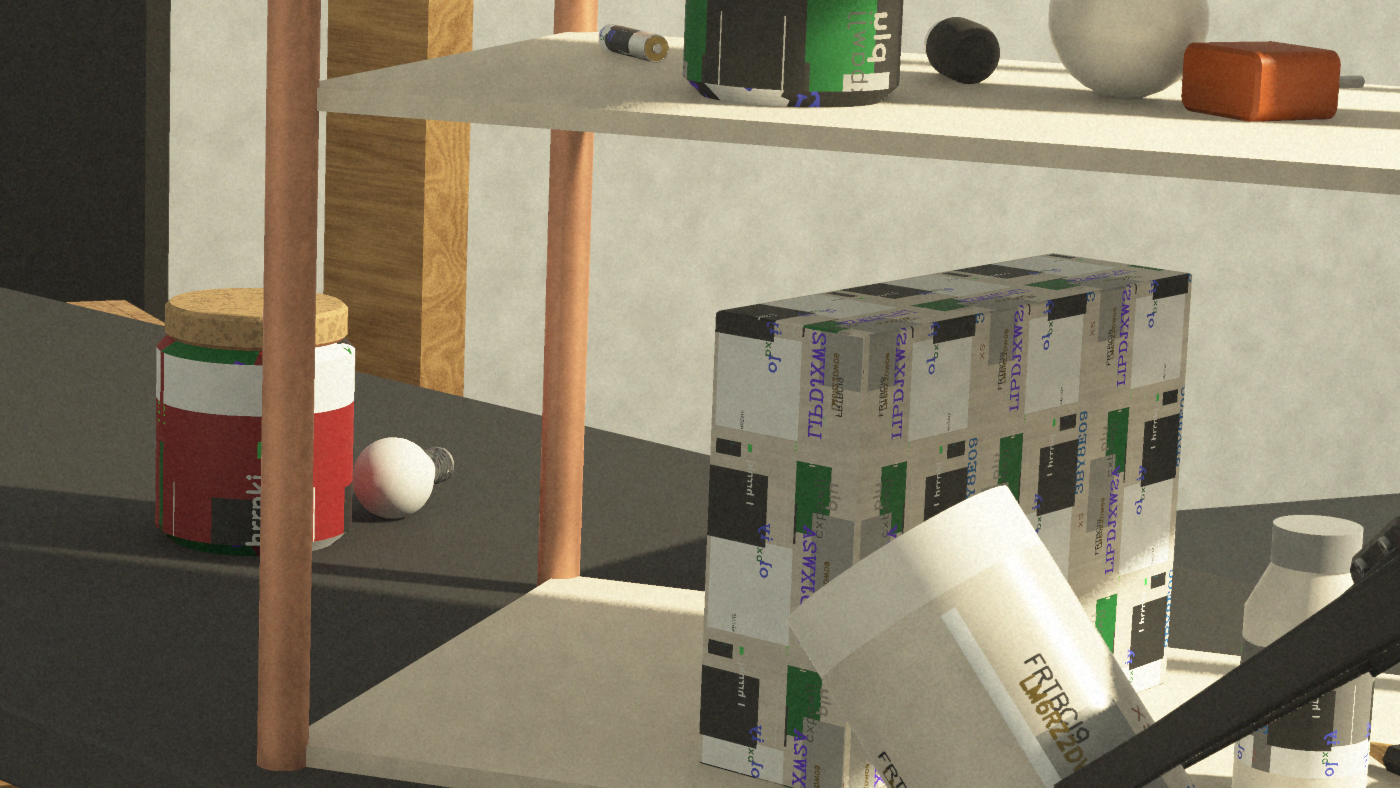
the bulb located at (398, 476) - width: 0.04 meters.
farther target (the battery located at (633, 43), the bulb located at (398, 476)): The bulb.
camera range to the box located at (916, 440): 1.14 meters.
